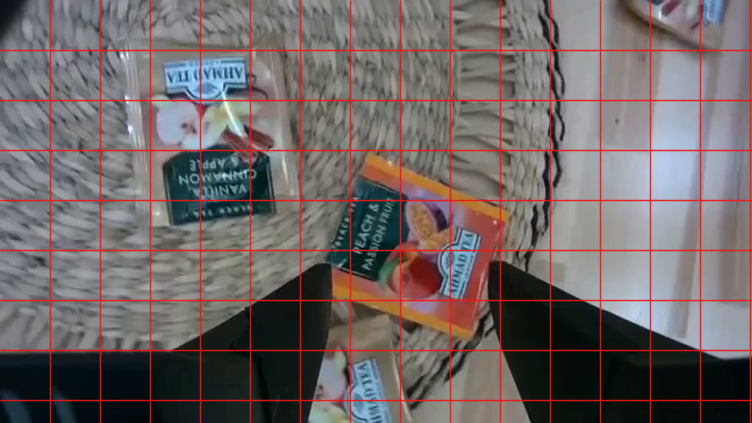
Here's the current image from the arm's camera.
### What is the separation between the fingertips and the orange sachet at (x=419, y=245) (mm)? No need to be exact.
68 mm

